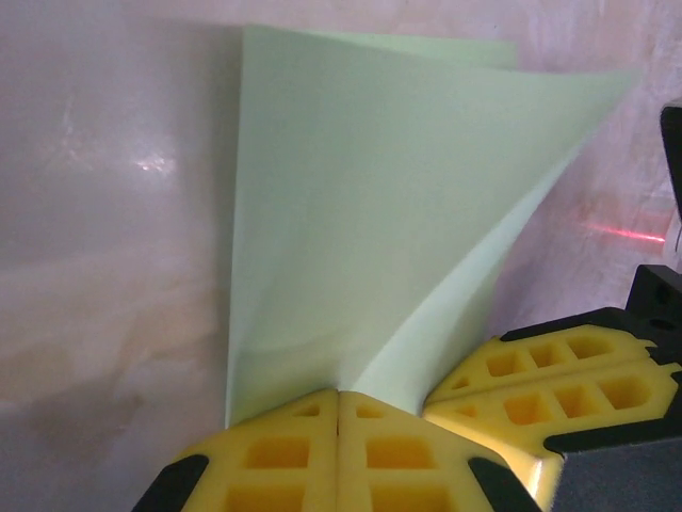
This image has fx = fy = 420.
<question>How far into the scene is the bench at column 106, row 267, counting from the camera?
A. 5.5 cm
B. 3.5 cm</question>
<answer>A</answer>
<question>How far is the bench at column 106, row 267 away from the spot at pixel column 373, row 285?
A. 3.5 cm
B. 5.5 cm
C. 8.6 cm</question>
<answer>B</answer>
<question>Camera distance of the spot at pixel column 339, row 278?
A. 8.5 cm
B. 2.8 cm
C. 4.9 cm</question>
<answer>A</answer>
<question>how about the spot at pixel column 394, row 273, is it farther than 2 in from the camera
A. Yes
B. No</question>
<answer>A</answer>
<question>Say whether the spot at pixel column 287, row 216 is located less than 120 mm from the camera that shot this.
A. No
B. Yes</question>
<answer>B</answer>
